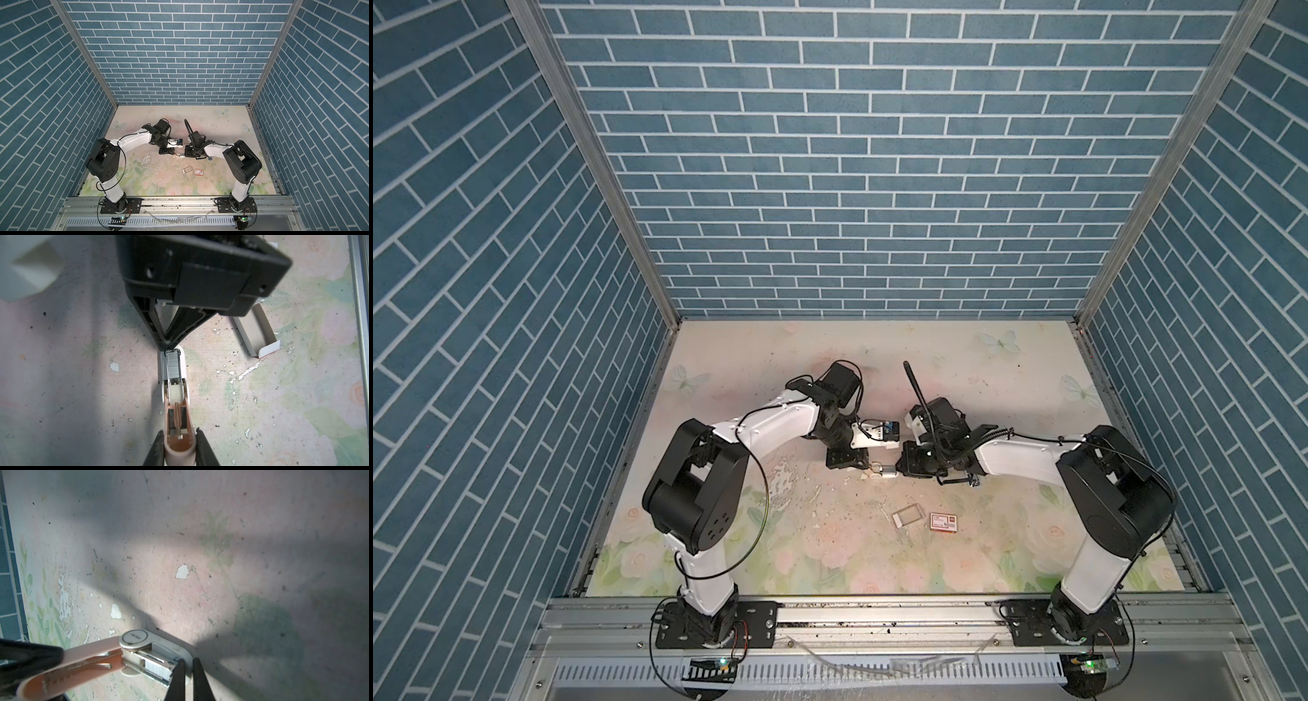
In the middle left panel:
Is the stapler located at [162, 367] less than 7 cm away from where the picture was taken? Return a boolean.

false

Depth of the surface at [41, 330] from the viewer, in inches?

6.0 in

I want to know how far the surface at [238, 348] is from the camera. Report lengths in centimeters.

15.8 cm

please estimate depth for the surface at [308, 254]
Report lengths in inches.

6.6 in

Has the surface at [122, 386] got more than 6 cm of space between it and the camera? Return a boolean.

true

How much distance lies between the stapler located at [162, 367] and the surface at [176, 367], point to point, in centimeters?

1.6 cm

